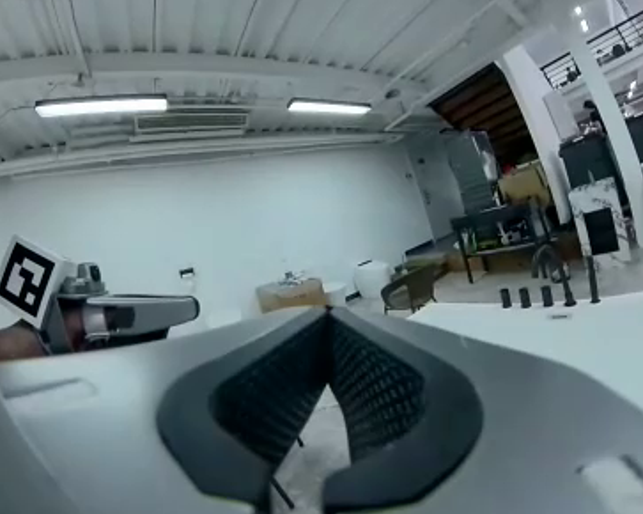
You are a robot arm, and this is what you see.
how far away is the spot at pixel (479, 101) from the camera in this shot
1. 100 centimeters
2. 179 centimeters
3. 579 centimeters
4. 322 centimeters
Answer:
4
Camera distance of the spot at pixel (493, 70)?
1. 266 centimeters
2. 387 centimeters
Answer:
1
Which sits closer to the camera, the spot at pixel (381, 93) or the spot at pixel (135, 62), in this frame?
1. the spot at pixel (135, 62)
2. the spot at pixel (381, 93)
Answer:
1
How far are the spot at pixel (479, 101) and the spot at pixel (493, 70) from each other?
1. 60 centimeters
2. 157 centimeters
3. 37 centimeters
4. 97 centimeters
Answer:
1
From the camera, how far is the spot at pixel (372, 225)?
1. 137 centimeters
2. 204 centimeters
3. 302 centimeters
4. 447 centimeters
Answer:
4
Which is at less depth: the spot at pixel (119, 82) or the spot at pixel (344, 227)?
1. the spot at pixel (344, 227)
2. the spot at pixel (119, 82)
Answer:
2
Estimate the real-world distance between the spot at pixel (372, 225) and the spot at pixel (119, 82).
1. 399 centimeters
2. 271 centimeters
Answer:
1
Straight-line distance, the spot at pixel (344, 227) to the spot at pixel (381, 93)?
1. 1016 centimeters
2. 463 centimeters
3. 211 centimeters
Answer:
3
